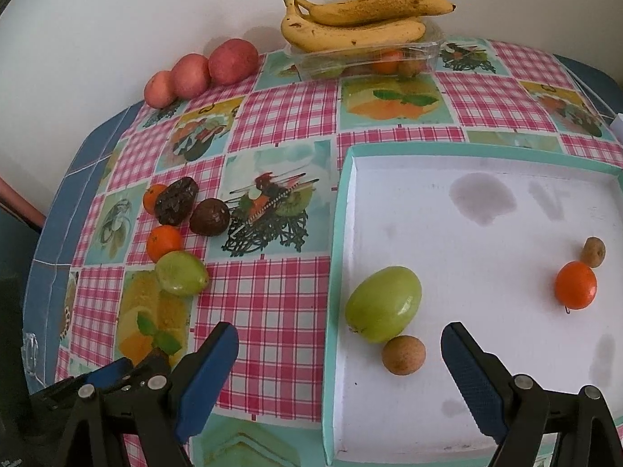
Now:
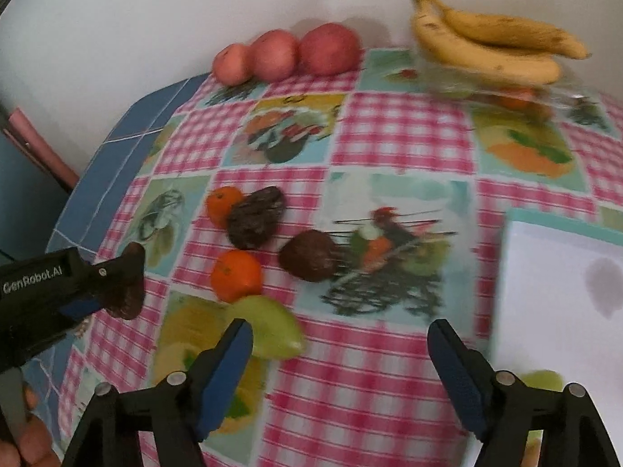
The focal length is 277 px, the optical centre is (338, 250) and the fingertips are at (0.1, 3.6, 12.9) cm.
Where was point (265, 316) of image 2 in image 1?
[174, 261]
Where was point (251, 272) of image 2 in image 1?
[171, 237]
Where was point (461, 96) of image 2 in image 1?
[335, 74]
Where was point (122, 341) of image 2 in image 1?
[95, 323]
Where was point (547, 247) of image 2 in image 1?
[402, 174]
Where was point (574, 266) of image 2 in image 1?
[439, 185]
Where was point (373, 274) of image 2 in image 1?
[256, 222]
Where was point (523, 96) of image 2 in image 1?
[389, 59]
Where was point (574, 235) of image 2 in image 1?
[423, 157]
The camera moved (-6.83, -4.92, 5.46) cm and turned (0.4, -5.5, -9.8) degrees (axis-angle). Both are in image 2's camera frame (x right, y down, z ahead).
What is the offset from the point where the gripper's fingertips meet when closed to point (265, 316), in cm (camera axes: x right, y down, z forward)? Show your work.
Same point in image 1: (174, 261)
Lens distortion: large, but it has little effect on this depth
Corrected for the turn = (174, 261) rotated by (-0.4, 5.5, 9.8) degrees = (208, 238)
Shift in y = 238 - 316 = -78 px
Pixels from centre = 238 - 250 = -12 px
Depth = (focal length * move down - pixels from centre * move ahead) / shift = (277 * (-4.92) - (-12) * 5.46) / (-78) = (-1362.84 - (-65.52)) / (-78) = -1297.32 / (-78) = 16.6 cm
Right of the camera ≈ -4.5 cm
Down from the camera ≈ 4.1 cm
From the fingertips = (right, down, depth) - fingertips = (-4.5, 4.1, 16.6) - (0.1, 3.6, 12.9) = (-4.6, 0.5, 3.7) cm
Between the fingers? no
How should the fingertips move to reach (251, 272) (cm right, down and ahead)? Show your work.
Same point in image 1: (171, 237)
Lens distortion: too large to triangulate
Depth ≈ 17.9 cm
Right of the camera ≈ -5.8 cm
Down from the camera ≈ 1.5 cm
From the fingertips = (right, down, depth) - fingertips = (-5.8, 1.5, 17.9) - (0.1, 3.6, 12.9) = (-5.9, -2.1, 5.0) cm
Between the fingers? no
